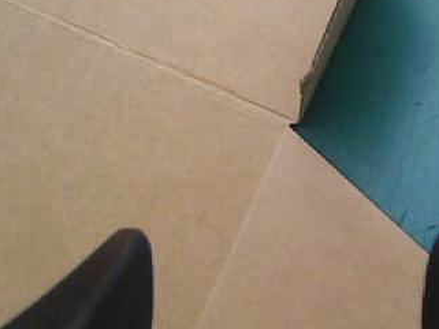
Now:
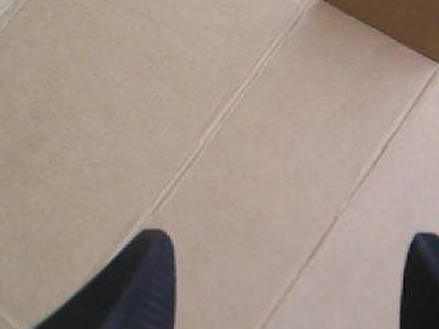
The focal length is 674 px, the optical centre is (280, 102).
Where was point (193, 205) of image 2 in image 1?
[92, 235]
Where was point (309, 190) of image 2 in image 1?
[211, 164]
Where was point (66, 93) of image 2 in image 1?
out of view
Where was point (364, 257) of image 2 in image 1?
[296, 215]
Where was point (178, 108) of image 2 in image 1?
[43, 133]
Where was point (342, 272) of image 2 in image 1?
[278, 243]
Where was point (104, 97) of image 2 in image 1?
out of view
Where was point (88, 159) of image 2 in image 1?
out of view
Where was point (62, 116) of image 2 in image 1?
out of view
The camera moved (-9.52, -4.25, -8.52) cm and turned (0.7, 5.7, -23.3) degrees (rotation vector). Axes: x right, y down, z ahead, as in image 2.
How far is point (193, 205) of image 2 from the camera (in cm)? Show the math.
In image 1: (92, 235)
Lens distortion: small
Corrected for the turn = (92, 235) rotated by (-0.7, -5.7, 23.3) degrees = (-22, 146)
Parallax in x = -22 - 193 = -215 px
Pixels from centre = -22 - 280 = -302 px
Depth = (focal length · move right - pixels from centre · move ahead) / parallax = (674 · (-9.52) - (-302) · (-8.52)) / (-215) = (-6416.48 - 2573.04) / (-215) = -8989.52 / (-215) = 41.8 cm
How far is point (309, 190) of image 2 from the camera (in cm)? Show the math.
In image 1: (211, 164)
Lens distortion: small
Corrected for the turn = (211, 164) rotated by (-0.7, -5.7, 23.3) degrees = (123, 127)
Parallax in x = 123 - 309 = -186 px
Pixels from centre = 123 - 280 = -157 px
Depth = (focal length · move right - pixels from centre · move ahead) / parallax = (674 · (-9.52) - (-157) · (-8.52)) / (-186) = (-6416.48 - 1337.64) / (-186) = -7754.12 / (-186) = 41.7 cm
